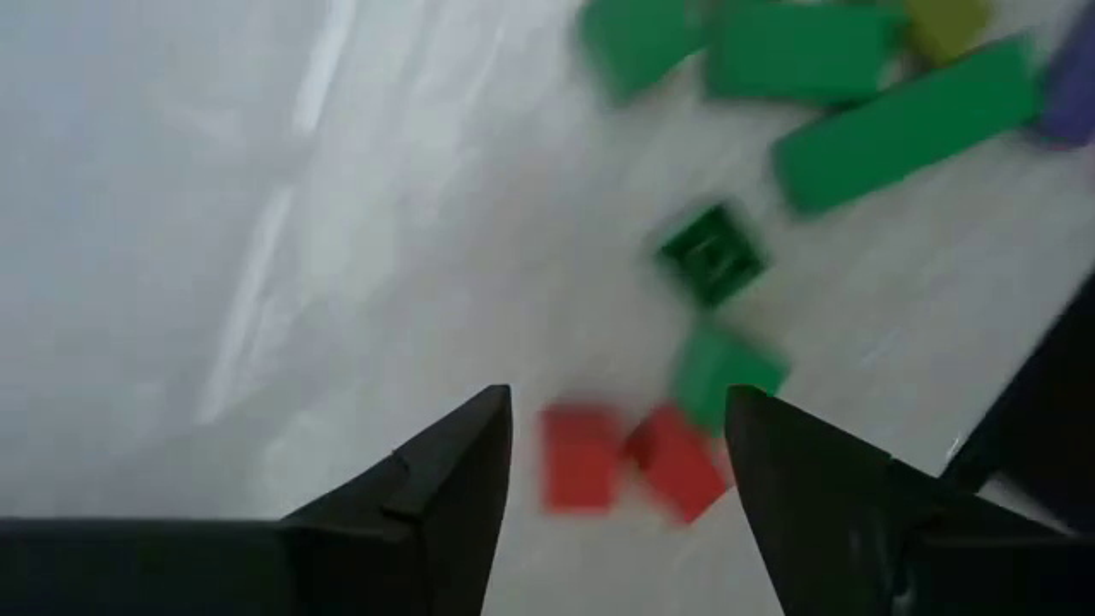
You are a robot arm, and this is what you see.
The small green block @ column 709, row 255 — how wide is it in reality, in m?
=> 0.031
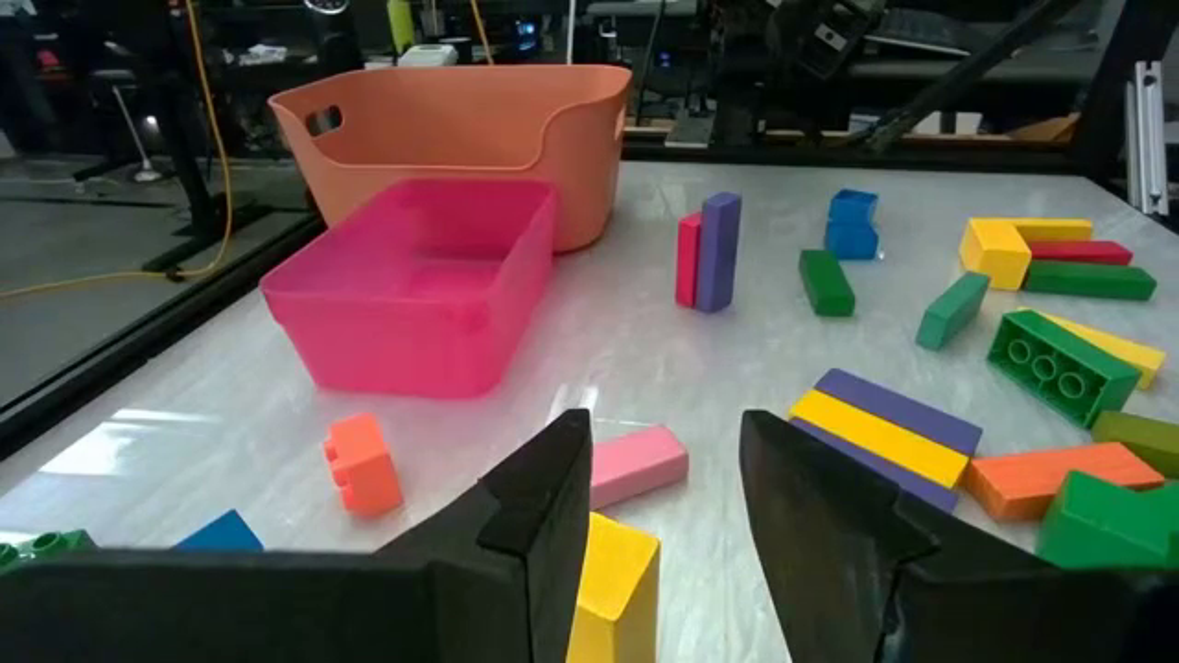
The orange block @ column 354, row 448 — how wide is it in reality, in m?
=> 0.023
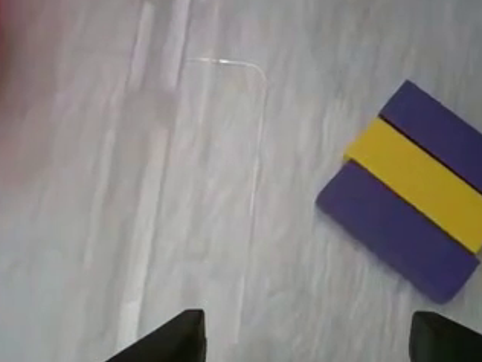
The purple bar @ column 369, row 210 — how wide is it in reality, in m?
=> 0.028
